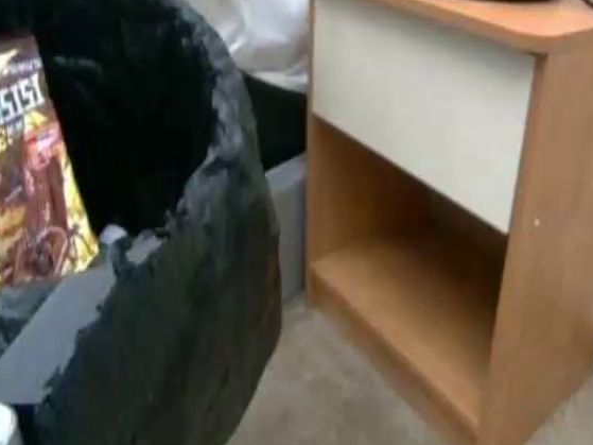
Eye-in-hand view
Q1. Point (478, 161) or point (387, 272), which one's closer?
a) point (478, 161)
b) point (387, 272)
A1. a

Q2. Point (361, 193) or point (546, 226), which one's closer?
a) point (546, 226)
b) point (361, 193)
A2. a

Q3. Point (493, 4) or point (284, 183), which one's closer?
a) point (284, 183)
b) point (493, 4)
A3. b

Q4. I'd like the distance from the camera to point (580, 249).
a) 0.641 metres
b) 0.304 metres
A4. a

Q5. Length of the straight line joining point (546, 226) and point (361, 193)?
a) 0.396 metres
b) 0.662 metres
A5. a

